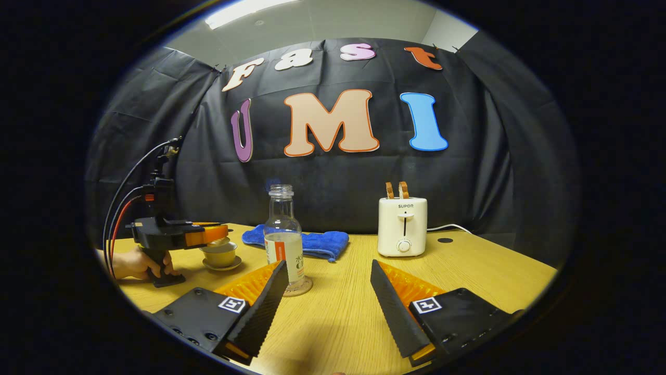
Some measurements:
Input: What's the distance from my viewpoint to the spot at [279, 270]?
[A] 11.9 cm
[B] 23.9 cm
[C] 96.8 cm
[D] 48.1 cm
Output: A
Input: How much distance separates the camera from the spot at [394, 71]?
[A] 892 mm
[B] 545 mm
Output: B
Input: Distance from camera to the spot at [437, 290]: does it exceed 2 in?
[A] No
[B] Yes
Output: B
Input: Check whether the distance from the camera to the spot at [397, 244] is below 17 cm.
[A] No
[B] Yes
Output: A
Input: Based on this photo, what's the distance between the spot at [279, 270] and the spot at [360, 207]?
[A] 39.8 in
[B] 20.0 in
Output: B
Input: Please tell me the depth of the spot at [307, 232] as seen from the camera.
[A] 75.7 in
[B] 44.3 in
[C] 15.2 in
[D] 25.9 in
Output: D
